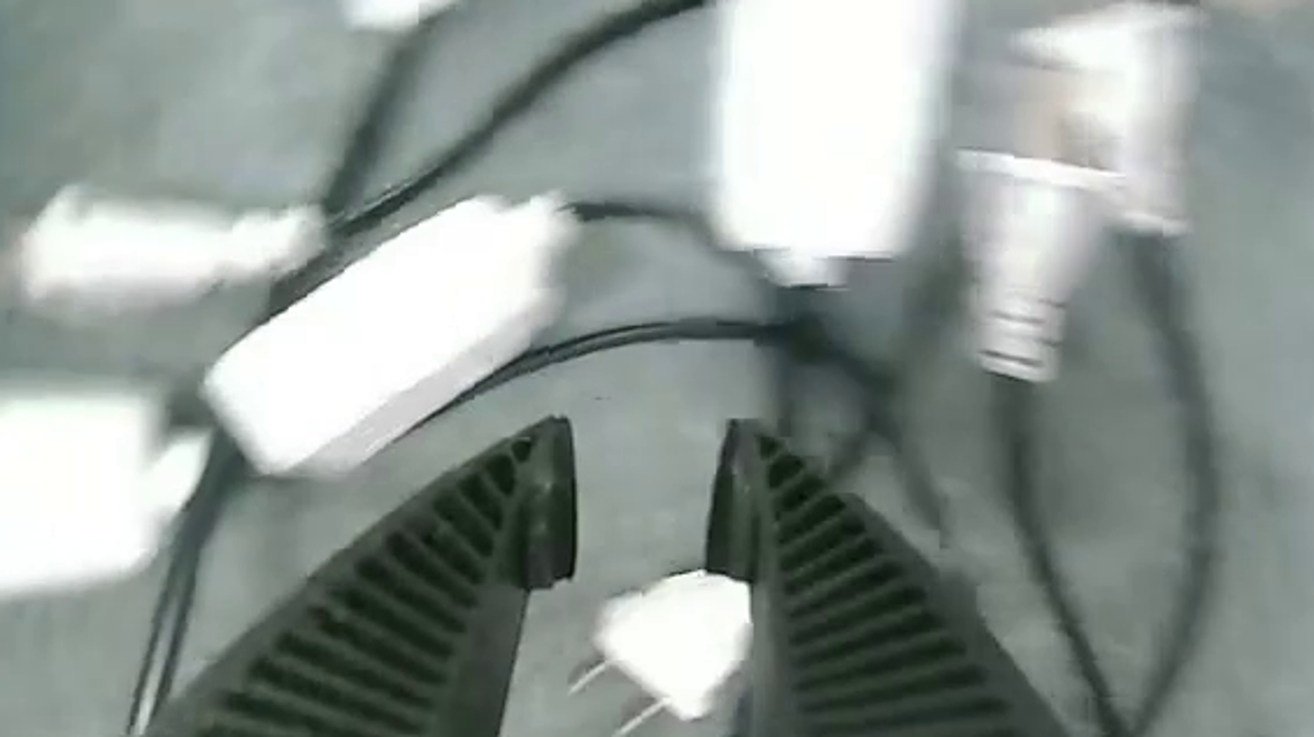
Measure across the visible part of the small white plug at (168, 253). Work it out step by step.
Actual span: about 1.7 cm
Edge pixels: (164, 302), (173, 203)
Span in pixels = sqrt((173 - 164)^2 + (302 - 203)^2) = 99 px
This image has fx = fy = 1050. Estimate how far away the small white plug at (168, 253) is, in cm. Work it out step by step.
Distance = focal length * actual span / span in pixels = 1050 * 1.7 / 99 = 18.0 cm
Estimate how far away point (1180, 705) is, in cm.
21.4
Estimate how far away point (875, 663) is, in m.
0.09
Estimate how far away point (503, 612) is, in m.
0.10
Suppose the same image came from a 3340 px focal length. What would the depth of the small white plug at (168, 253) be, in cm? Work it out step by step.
Distance = focal length * actual span / span in pixels = 3340 * 1.7 / 99 = 57.4 cm
